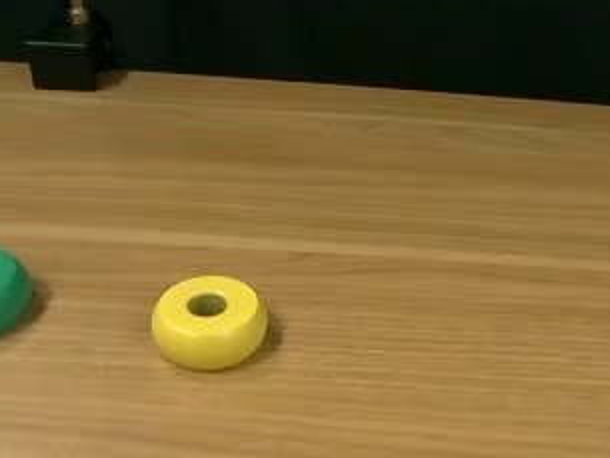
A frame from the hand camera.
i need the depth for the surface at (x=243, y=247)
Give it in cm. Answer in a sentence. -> From the lens, the surface at (x=243, y=247) is about 41.7 cm away.
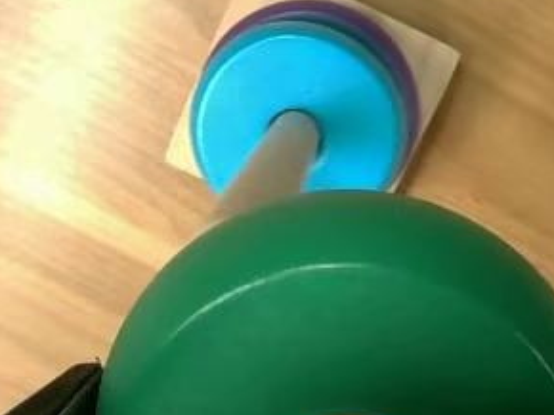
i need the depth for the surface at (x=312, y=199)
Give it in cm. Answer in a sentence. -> From the lens, the surface at (x=312, y=199) is about 8.4 cm away.
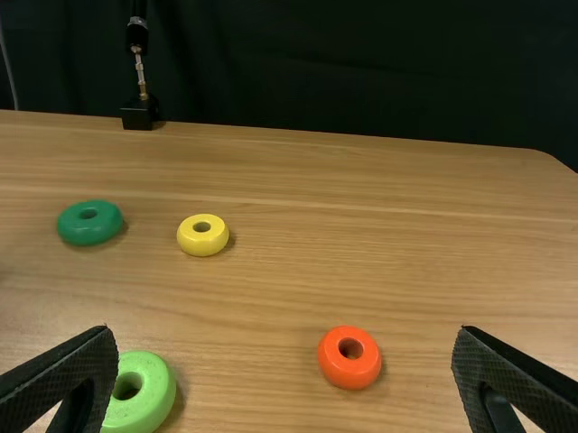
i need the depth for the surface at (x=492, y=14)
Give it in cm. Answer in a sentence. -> From the lens, the surface at (x=492, y=14) is about 56.6 cm away.
